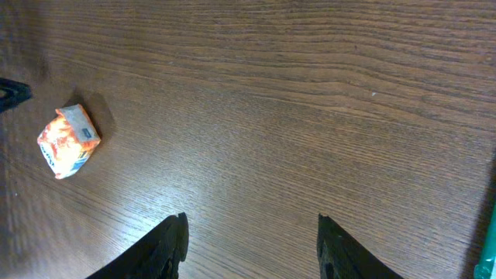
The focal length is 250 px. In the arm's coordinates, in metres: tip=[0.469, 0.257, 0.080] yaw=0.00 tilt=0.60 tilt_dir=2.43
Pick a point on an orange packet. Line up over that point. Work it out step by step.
Orange packet: at (67, 139)
Spot straight below the gripper: (303, 184)
Gap right in the image ≈ -0.229 m
Gap up in the image ≈ 0.025 m
Image right, in the arm's axes = (cos(yaw), sin(yaw)) = (cos(0.00), sin(0.00)) = (1.000, 0.000)
Image up, in the arm's axes = (-sin(yaw), cos(yaw)) = (0.000, 1.000)
Move = gap right × image right + gap up × image up = -0.229 × (1.000, 0.000) + 0.025 × (0.000, 1.000) = (-0.229, 0.025) m
Goal = tip + move = (0.469, 0.257) + (-0.229, 0.025) = (0.240, 0.282) m
Distance to move = √((-0.229)² + 0.025²) = 0.230 m
Lined up to begin with (within 0.02 m)? 0.230 ≥ 0.02, so no
